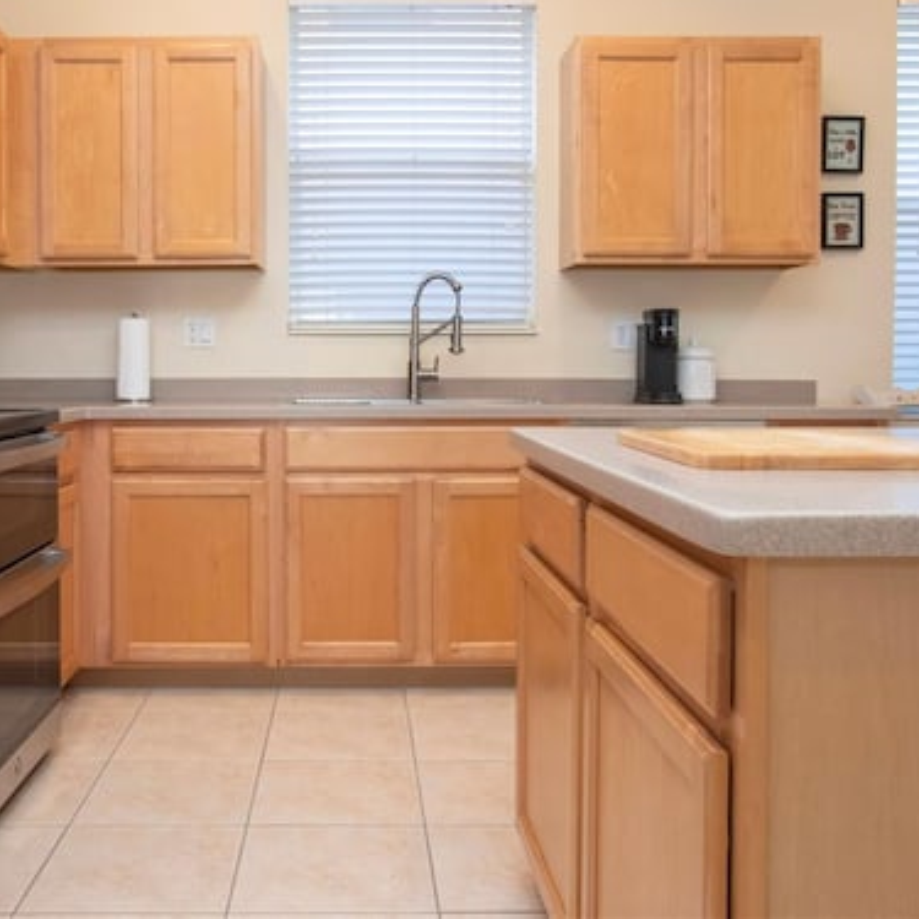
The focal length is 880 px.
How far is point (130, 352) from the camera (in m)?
3.219
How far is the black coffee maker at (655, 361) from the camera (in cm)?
321.1
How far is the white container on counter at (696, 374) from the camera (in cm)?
324.6
